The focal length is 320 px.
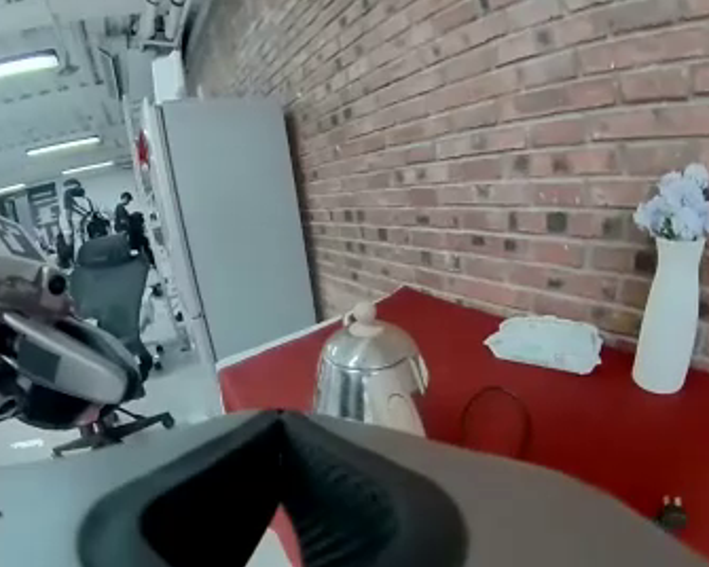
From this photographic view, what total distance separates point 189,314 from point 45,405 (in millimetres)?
1036

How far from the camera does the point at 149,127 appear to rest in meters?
0.918

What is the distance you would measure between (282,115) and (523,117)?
0.958 m

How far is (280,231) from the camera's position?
4.225ft

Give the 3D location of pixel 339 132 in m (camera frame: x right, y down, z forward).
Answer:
(-0.037, -0.527, 1.047)

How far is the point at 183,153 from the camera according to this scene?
0.977m

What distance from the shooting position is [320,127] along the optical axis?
3.690 feet

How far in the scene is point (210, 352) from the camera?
1.190 m

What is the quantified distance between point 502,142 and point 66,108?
15.534 ft

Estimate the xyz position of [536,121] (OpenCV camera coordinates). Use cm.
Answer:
(37.3, -30.6, 57.0)

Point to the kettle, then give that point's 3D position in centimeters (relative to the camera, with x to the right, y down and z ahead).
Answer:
(371,367), at (1.7, 8.0, 30.7)

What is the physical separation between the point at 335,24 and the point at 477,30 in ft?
1.775

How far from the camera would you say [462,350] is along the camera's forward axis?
659 millimetres

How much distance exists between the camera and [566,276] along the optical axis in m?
0.628

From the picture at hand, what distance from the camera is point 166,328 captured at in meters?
2.605

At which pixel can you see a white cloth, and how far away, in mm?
[542,343], 563 mm

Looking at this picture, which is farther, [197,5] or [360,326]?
[197,5]

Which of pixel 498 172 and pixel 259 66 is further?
pixel 259 66

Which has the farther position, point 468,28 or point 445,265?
point 445,265

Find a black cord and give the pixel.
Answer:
[500, 417]
